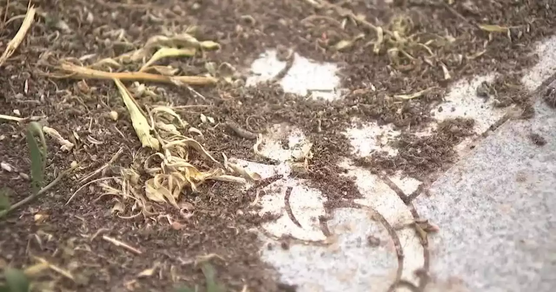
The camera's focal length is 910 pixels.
**Question:** Ranking the green grass blade @ (37, 155) and the twig @ (129, 77) by distance from the camera, which comes out farther?
**Answer:** twig

**Question:** Depth to the yellow dried leaf @ (138, 118), please. In inches, please. Leave out the unit.
**Answer:** 17.6

**Question:** Looking at this photo, what's the depth of the surface at (477, 168)? In inches, please. Leave out the unit.
**Answer:** 16.9

